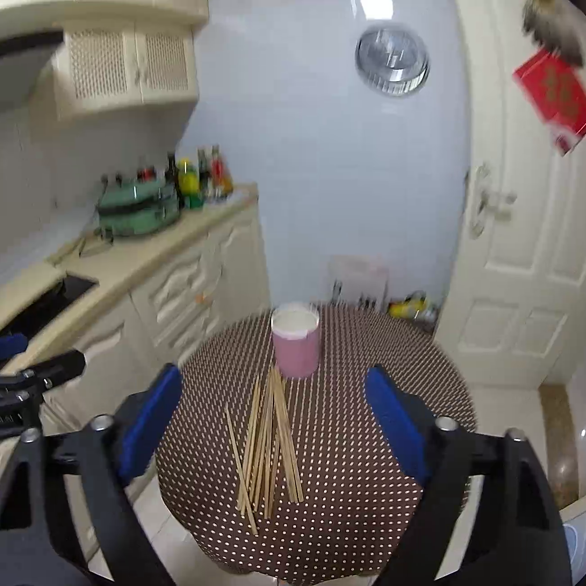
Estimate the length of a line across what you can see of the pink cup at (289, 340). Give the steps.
Physical size ≈ 8.1 cm
Opposite edges: (273, 340), (319, 340)
Size in the image = 319 - 273 = 46 px
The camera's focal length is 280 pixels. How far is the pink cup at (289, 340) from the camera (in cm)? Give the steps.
Distance = focal length · physical size / size in the image = 280 · 8.1 / 46 = 49.3 cm
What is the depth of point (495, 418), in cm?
91.1
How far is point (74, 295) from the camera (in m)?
0.698
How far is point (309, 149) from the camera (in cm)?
101.5
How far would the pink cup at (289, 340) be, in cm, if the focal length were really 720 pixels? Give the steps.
Distance = focal length · physical size / size in the image = 720 · 8.1 / 46 = 126.8 cm
